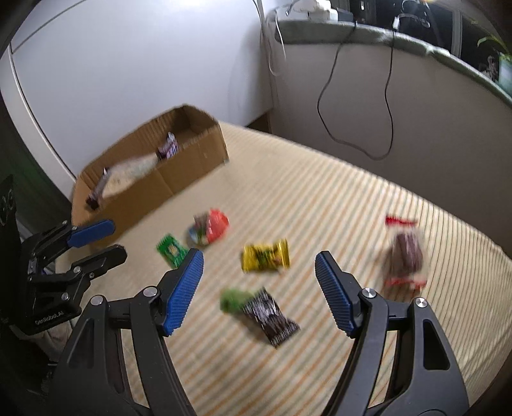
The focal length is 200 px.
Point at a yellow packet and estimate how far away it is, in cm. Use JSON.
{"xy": [266, 258], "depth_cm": 18.2}
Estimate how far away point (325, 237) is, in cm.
19.3
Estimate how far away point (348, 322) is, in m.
0.062
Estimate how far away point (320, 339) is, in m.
0.135
